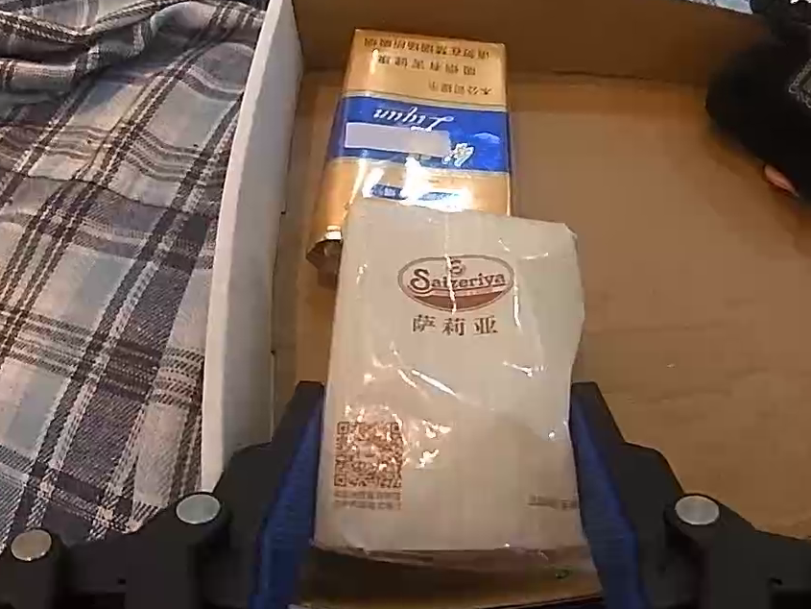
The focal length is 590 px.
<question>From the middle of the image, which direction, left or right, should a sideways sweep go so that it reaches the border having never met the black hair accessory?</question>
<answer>left</answer>
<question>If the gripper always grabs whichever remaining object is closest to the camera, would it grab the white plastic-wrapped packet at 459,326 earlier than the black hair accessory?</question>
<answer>yes</answer>
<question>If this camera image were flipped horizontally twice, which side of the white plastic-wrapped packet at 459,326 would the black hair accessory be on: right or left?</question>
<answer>right</answer>
